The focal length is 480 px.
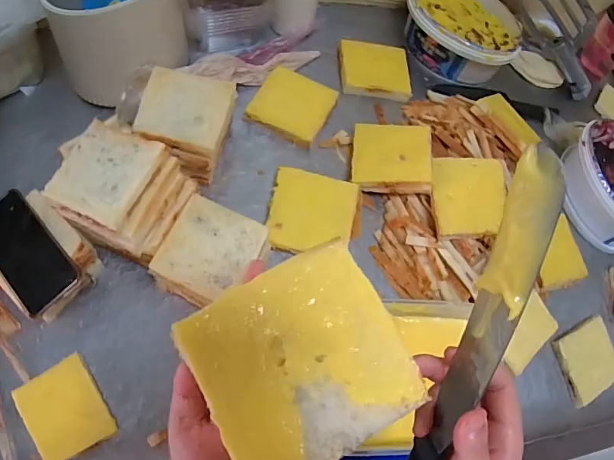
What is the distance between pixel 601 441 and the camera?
565mm

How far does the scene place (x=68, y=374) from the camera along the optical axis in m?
0.485

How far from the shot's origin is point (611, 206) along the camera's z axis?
2.043ft

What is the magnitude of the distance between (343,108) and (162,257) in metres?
0.379

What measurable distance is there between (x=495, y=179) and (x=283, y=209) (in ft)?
0.975

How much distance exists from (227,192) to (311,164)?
0.125 metres

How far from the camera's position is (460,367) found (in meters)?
0.242

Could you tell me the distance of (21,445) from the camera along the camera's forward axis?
472 mm

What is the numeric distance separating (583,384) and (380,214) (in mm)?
393

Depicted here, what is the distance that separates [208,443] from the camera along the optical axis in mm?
245

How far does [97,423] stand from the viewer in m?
0.476

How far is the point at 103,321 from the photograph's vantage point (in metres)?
0.551

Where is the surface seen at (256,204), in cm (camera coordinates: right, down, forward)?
(-6.6, -3.4, 63.2)

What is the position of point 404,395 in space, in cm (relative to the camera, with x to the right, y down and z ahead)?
(5.2, 8.2, 23.0)

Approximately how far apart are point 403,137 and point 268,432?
531 mm

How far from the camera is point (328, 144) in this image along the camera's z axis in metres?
0.690

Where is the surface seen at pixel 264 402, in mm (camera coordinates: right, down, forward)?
(-21, 89, 233)
